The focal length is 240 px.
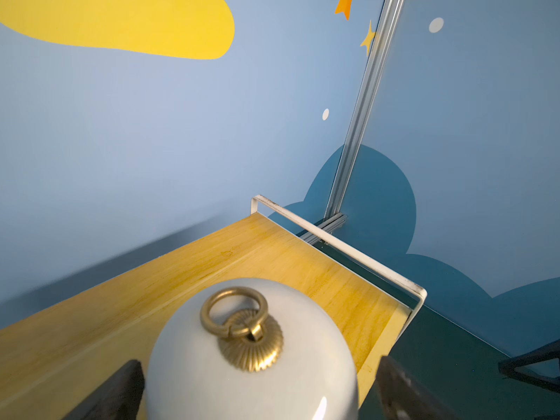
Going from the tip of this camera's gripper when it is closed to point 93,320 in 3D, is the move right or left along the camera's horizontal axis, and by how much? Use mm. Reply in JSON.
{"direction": "left", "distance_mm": 131}

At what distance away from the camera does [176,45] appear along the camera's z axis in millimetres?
302

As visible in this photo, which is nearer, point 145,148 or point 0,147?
point 0,147

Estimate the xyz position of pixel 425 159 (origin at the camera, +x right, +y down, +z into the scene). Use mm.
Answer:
(369, -119, 655)

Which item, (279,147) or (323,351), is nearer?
(323,351)

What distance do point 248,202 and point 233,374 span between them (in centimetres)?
46.6

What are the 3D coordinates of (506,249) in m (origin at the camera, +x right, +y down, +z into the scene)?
(0.523, 0.087, 0.595)

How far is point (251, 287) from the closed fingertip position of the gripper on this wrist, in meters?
0.028

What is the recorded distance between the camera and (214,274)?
210 mm

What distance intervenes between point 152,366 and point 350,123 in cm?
75.2

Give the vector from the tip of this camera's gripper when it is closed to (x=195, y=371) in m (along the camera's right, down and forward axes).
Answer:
(-0.018, -0.010, -0.021)

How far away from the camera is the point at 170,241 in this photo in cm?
39.9

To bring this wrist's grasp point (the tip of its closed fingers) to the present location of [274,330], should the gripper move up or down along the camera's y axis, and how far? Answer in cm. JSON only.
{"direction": "up", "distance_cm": 1.8}

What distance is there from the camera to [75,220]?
275 millimetres

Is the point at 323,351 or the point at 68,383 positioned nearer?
the point at 323,351

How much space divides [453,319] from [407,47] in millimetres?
686

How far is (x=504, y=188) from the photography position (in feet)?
1.881

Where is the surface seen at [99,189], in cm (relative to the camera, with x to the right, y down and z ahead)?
(-23.4, -2.5, 28.6)

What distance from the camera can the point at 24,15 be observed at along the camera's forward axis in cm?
20.0

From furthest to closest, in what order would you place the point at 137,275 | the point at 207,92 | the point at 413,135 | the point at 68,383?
1. the point at 413,135
2. the point at 207,92
3. the point at 137,275
4. the point at 68,383

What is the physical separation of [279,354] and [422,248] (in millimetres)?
753

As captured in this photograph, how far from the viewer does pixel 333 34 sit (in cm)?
51.9

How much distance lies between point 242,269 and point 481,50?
2.166 feet

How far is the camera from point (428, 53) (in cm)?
60.4

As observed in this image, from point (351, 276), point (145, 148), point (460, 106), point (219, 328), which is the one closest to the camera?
point (219, 328)

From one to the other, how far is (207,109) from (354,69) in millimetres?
434

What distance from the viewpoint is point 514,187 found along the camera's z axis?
1.846 ft
